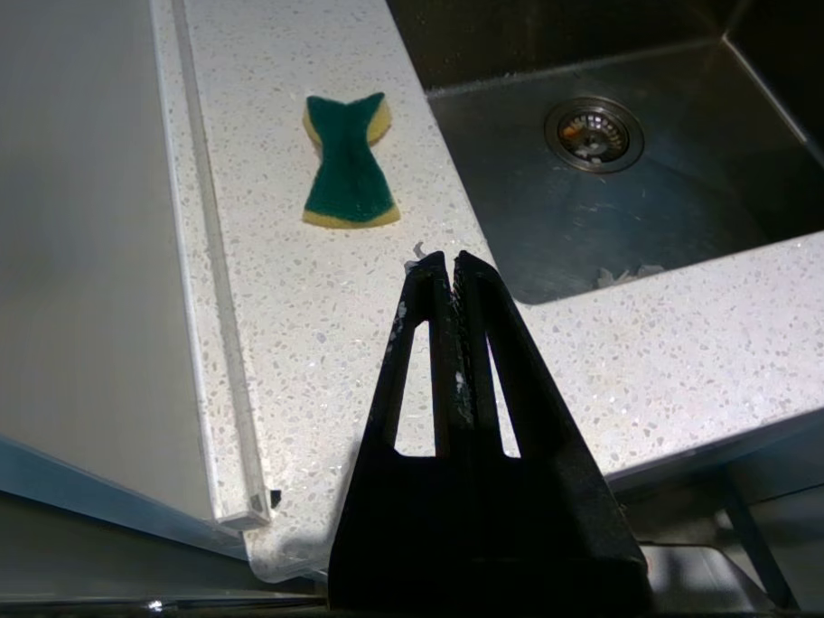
The sponge is the target. Which way does the sink drain have to move in the image to reach it, right or left?
=> left
Is the sink drain narrow enough for gripper fingers that max out at 160 millimetres?
=> yes
The sink drain is fixed. To meet it, should the sponge go farther from the camera or closer to the camera? Reply with one of those two words.
=> farther
